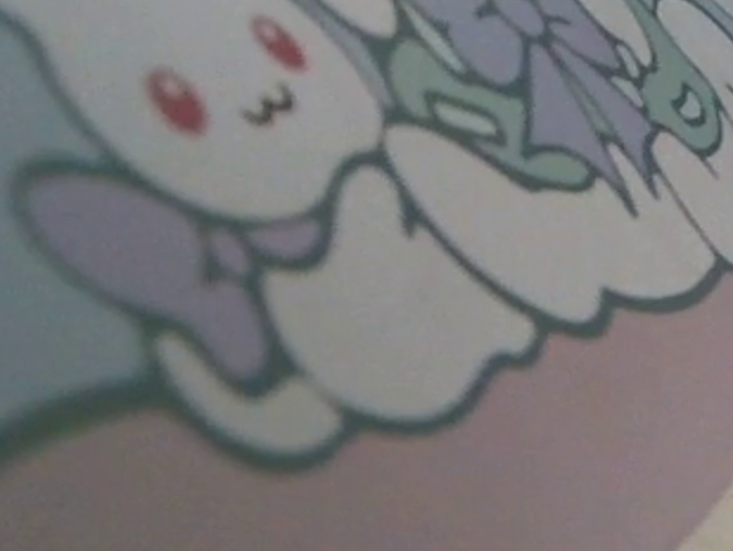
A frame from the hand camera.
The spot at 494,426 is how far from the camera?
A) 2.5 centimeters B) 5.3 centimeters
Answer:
B
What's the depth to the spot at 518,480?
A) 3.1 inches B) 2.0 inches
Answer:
B
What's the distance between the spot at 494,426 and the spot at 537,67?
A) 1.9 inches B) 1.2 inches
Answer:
B
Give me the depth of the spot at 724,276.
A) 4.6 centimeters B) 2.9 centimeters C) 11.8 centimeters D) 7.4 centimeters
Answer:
D
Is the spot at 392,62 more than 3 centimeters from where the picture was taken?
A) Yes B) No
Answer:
A
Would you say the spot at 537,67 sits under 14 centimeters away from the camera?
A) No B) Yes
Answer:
B
